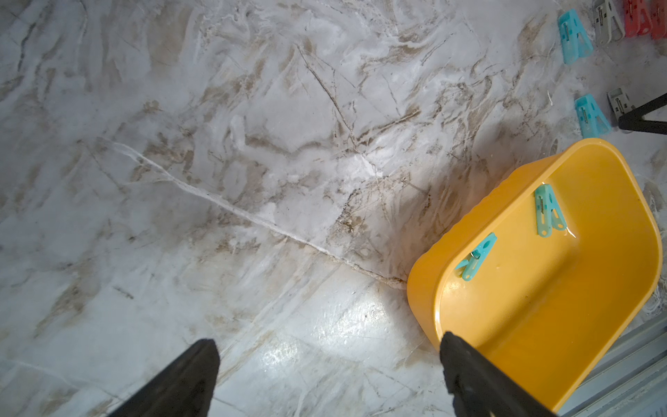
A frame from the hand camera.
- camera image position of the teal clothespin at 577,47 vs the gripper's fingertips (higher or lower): higher
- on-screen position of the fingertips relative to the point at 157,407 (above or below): above
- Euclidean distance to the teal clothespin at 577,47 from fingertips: 43 cm
